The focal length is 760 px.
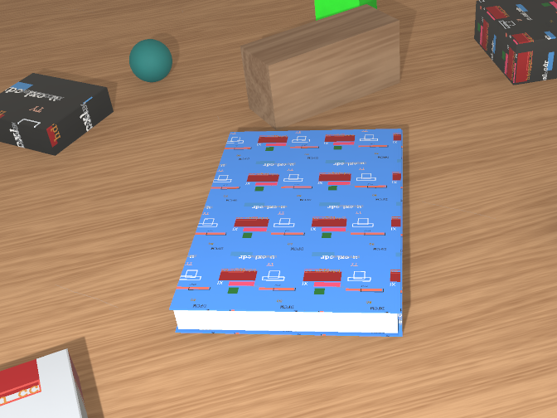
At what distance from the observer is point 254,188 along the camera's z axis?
1.733 ft

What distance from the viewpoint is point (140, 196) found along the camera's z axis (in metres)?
0.571

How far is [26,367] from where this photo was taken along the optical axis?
40.7 cm

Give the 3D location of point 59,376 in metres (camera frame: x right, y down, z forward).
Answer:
(-0.115, 0.088, 0.400)

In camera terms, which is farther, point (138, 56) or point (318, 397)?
point (138, 56)

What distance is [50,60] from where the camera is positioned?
785mm

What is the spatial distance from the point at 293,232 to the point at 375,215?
5.5 cm

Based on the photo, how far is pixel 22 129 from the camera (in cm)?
63.0

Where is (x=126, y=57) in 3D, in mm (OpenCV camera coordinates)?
(-154, -153, 771)

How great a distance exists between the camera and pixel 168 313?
0.466 metres

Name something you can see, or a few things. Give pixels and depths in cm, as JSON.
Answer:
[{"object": "ball", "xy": [150, 60], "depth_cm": 69.3}, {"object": "box", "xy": [42, 113], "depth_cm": 63.8}, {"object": "book", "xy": [299, 237], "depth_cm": 48.0}]

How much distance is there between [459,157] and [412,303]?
16.0 centimetres

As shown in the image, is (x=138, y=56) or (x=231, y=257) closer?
(x=231, y=257)

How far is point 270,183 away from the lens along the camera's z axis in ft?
1.742

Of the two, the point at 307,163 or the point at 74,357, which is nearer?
the point at 74,357

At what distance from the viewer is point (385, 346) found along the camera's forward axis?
16.75 inches

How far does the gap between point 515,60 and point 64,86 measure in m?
0.392

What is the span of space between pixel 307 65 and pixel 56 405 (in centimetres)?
34.0
